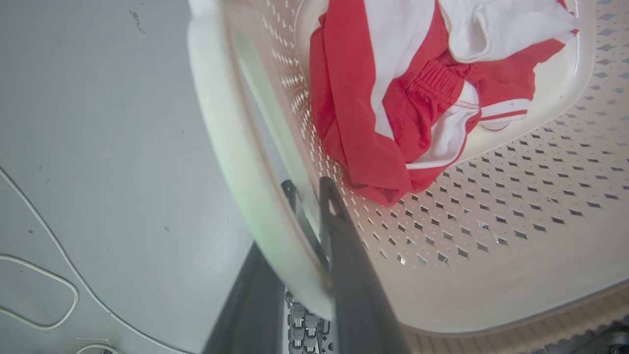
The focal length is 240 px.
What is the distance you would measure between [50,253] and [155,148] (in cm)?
28.9

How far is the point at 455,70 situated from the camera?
17.7 centimetres

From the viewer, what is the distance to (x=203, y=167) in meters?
0.46

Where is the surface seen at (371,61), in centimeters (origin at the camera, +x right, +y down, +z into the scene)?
(3.7, -7.0, 15.4)

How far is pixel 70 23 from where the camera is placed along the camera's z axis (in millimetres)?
400

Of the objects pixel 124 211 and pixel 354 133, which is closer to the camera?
pixel 354 133

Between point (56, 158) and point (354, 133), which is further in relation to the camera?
point (56, 158)

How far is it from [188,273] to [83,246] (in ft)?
0.71

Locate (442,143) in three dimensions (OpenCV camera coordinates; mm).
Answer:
(105, -21, 194)

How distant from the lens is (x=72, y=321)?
471 mm

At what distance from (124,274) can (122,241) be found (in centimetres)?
7.6

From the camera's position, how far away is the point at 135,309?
510 mm

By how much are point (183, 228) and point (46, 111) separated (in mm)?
345

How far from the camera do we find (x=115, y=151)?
1.473 feet

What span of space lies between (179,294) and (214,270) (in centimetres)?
9.9

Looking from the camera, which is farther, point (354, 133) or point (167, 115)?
point (167, 115)

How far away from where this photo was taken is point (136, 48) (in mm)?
422

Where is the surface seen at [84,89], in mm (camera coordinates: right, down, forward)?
(-431, -151, 431)

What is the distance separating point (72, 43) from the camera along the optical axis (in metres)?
0.41

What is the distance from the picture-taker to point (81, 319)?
471 millimetres

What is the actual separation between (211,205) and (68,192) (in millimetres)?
281
